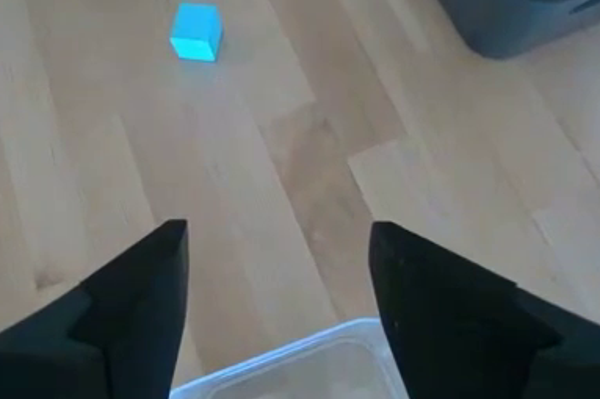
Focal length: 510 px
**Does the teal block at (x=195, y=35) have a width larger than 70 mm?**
no

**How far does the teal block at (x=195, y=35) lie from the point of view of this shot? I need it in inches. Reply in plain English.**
The range from the camera to the teal block at (x=195, y=35) is 14.5 in.

